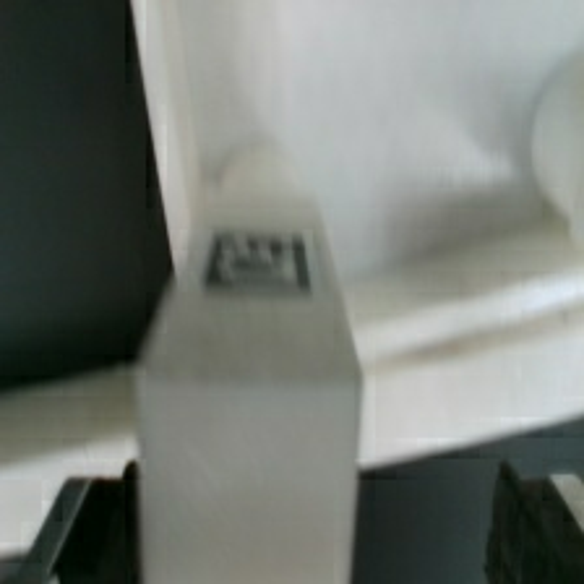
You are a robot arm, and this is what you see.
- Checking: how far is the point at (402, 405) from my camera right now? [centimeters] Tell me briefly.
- Roughly 14.2 centimeters.
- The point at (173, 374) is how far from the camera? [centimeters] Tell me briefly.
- 5.8 centimeters from the camera.
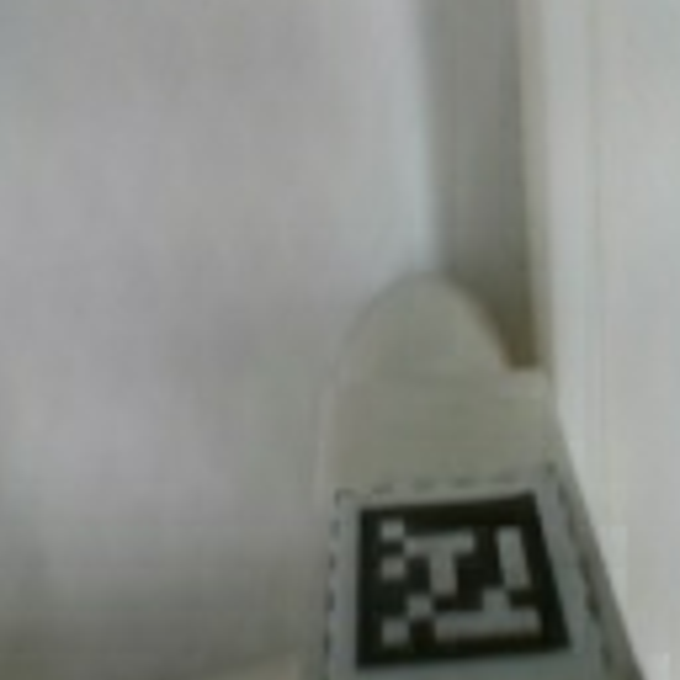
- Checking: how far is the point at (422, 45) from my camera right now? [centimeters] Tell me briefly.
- Roughly 13.6 centimeters.
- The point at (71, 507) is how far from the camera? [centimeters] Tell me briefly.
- 15.3 centimeters from the camera.
